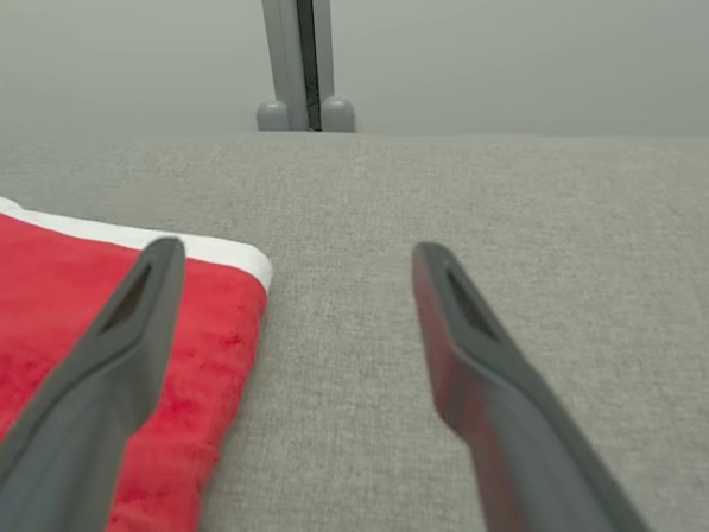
Which of the surface at column 290, row 5 and the surface at column 308, row 194 is at the greater distance from the camera? the surface at column 290, row 5
From the camera's point of view, is the surface at column 404, row 501 or the surface at column 266, row 312 farther away? the surface at column 266, row 312
Guess how far the surface at column 11, row 19 is from the lens. No need to be exact. Say it as you would aloud. sixty-two centimetres
